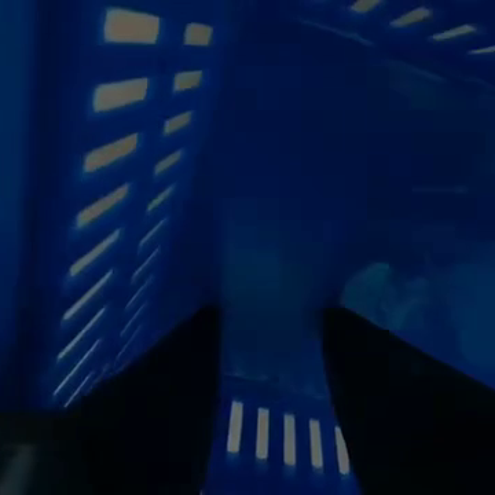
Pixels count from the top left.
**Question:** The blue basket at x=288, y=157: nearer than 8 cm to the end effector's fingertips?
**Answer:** yes

